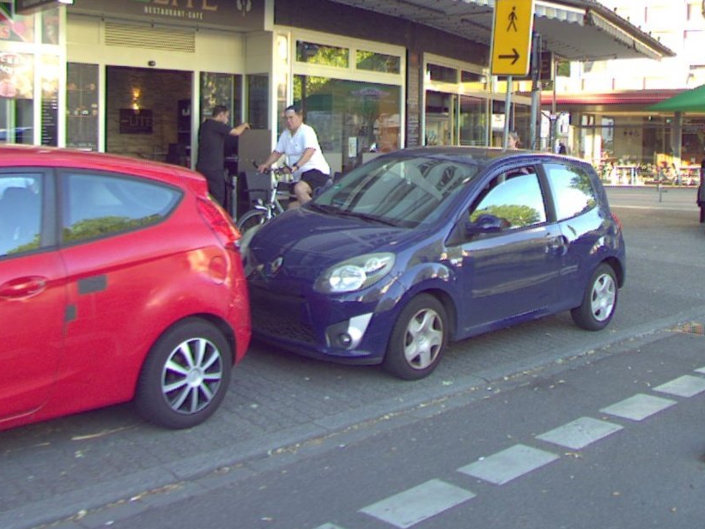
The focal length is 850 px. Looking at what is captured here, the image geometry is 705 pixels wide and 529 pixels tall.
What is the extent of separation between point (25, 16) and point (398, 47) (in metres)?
6.85

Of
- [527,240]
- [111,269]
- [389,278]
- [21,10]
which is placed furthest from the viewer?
[21,10]

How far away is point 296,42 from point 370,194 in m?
7.05

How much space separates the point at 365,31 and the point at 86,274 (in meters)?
10.3

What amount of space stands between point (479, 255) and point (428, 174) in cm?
79

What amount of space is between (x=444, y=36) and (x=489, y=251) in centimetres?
1092

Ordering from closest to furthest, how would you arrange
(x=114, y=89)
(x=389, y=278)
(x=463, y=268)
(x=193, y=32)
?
(x=389, y=278) < (x=463, y=268) < (x=193, y=32) < (x=114, y=89)

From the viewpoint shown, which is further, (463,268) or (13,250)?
(463,268)

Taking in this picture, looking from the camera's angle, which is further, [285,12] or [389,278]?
[285,12]

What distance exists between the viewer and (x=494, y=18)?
9884 mm

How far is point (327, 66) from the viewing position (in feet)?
42.1

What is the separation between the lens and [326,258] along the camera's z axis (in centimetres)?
560

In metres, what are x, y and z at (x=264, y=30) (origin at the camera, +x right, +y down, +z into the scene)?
(-1.27, -3.25, 11.98)

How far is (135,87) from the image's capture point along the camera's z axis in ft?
57.0

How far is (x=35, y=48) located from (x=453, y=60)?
30.7 feet

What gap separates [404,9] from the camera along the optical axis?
1409 centimetres

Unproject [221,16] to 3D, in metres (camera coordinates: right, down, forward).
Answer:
(-1.77, -3.21, 11.18)

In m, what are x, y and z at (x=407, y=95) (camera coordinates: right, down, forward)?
(0.96, -2.84, 14.78)

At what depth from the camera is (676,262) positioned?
11.0 m

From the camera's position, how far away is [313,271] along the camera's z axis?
18.2 ft

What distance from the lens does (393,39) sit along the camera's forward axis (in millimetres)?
14282

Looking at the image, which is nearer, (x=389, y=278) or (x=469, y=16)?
(x=389, y=278)

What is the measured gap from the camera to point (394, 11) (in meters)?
14.2
